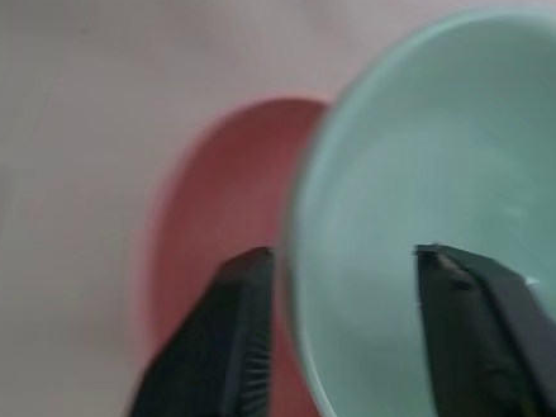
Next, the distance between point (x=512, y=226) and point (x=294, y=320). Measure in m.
Approximately 0.088m.
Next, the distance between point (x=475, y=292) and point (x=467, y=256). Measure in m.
Approximately 0.012m.
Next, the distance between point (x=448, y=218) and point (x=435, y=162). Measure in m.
Approximately 0.018m.
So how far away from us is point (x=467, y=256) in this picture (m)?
Looks like 0.084m.
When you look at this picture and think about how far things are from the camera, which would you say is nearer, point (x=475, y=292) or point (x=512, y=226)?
It's point (x=475, y=292).
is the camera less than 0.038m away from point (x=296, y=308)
No.
